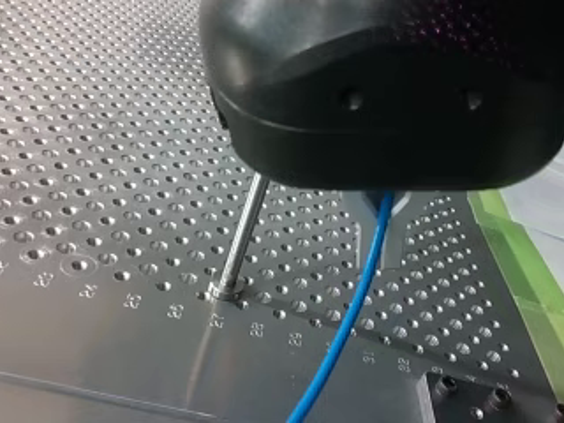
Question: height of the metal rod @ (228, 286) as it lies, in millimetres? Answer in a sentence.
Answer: I'd say 70 millimeters.

